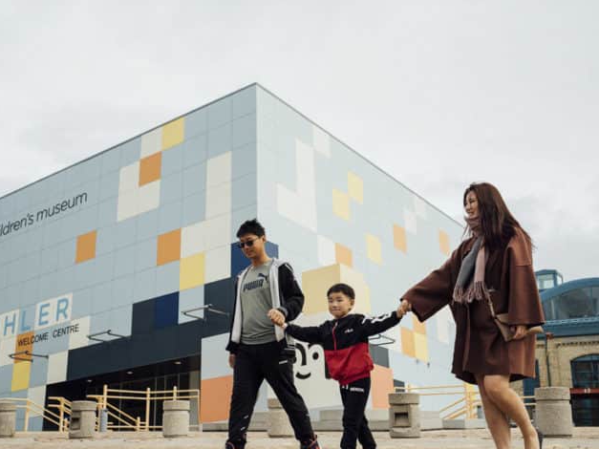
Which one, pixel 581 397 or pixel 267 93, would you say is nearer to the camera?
pixel 267 93

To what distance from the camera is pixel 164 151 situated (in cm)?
2894

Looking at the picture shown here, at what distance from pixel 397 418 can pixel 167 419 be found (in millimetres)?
5535

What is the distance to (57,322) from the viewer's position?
97.7ft

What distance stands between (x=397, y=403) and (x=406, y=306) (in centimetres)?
834

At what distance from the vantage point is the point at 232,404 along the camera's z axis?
556 cm

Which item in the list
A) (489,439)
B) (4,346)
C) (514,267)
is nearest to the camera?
(514,267)

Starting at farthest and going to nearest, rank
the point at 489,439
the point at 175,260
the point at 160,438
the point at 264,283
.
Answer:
1. the point at 175,260
2. the point at 160,438
3. the point at 489,439
4. the point at 264,283

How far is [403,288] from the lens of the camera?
31.5m

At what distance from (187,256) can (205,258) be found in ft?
2.96

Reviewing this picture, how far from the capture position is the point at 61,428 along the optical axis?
24.3 meters

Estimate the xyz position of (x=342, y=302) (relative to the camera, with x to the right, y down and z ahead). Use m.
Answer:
(0.34, 0.61, 5.38)

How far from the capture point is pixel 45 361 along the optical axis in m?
29.4

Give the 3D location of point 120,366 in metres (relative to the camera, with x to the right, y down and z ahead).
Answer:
(-6.98, 5.55, 26.75)

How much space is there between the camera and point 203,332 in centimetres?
2477

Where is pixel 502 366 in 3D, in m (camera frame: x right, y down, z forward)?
(1.34, 0.94, 4.54)

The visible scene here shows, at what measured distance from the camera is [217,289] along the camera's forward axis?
81.5 feet

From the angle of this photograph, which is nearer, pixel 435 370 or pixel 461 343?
pixel 461 343

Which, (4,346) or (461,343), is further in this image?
(4,346)

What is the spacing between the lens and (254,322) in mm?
5625

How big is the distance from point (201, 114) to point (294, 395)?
23.8m

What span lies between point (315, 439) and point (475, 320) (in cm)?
190

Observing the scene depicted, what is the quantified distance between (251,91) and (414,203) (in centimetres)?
1221
